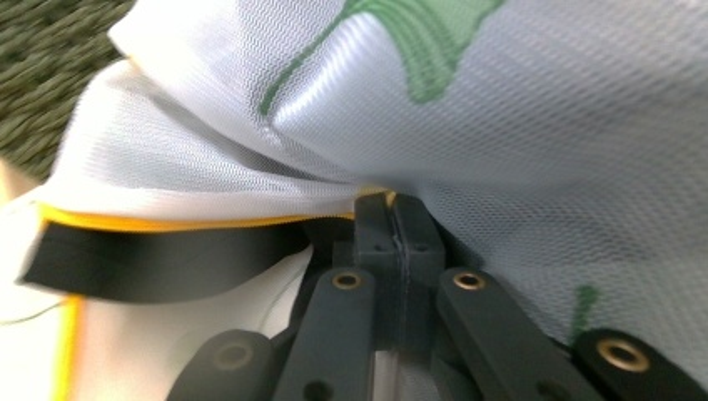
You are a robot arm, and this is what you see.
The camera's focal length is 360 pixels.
1. Range to the point at (628, 381)?
2.0 inches
2. Which object lies further away from the lens, the point at (249, 129) or the point at (80, 34)?
the point at (80, 34)
3. Estimate the true distance between the point at (388, 323) and the point at (393, 303).
0.2 inches
